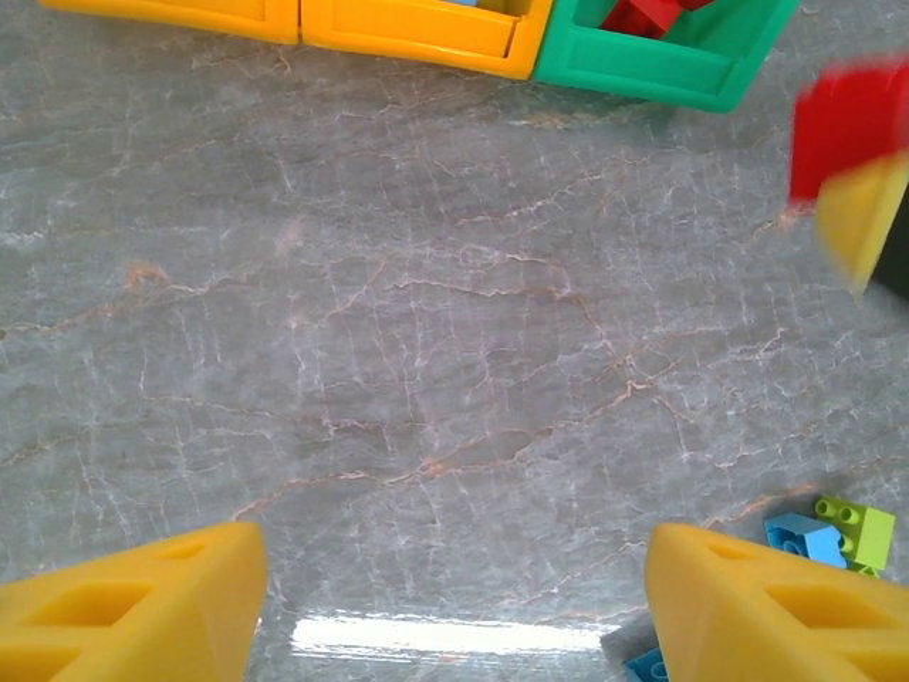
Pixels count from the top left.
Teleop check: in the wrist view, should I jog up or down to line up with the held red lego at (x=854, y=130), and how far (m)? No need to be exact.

up 0.06 m

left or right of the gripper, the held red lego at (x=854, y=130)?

right

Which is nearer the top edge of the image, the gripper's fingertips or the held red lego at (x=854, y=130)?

the held red lego at (x=854, y=130)

